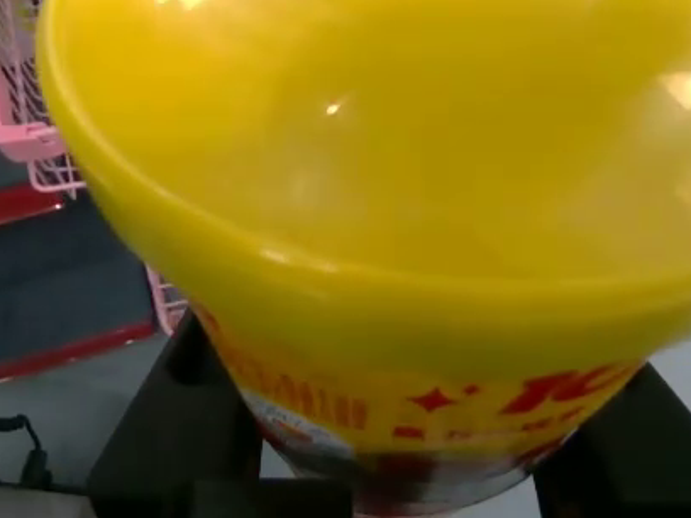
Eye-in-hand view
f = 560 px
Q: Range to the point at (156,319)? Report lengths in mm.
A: It's 974 mm away.
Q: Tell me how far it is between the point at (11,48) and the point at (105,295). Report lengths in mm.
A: Somewhere around 581 mm.
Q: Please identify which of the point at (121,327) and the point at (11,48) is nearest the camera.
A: The closer one is the point at (11,48).
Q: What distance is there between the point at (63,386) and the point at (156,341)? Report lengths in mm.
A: Just about 178 mm.
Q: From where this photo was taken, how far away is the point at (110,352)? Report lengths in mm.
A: I'd estimate 1022 mm.
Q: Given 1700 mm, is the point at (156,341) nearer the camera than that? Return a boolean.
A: True
